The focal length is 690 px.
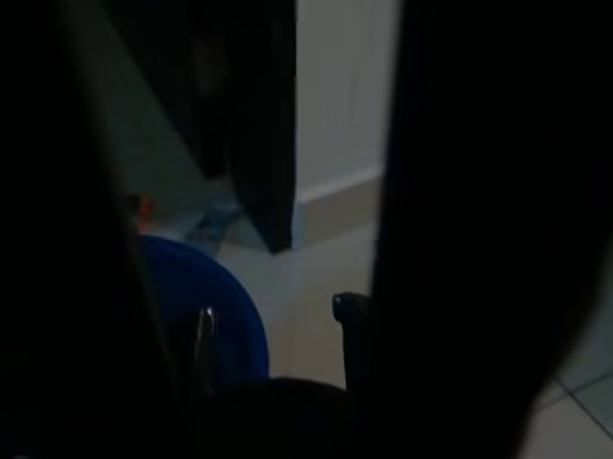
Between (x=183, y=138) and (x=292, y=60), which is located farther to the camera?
(x=183, y=138)

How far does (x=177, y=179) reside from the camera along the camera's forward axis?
1023 millimetres

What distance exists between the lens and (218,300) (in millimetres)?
555

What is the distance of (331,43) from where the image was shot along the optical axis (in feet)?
2.429

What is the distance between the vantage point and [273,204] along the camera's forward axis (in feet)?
2.840

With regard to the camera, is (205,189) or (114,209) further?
(205,189)

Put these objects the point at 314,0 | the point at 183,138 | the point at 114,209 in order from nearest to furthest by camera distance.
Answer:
the point at 114,209
the point at 314,0
the point at 183,138

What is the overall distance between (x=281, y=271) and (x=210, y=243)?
0.346ft

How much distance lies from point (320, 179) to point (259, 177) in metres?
0.078

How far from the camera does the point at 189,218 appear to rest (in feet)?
3.166

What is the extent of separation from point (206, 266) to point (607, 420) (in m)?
0.514

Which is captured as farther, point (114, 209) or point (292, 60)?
point (292, 60)

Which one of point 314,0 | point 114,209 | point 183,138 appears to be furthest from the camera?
point 183,138

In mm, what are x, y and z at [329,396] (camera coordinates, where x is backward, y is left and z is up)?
(-80, -2, -19)

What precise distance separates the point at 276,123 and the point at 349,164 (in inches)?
5.70

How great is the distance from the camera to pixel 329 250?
3.058ft

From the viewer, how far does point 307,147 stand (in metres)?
0.828

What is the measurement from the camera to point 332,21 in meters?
0.722

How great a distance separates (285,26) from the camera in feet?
2.260

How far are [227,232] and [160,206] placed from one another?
0.111m

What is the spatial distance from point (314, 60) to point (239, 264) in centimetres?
30.5

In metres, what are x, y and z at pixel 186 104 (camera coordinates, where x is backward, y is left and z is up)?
(-0.993, 0.178, 0.185)

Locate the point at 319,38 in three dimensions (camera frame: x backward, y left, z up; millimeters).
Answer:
(-727, -11, 203)
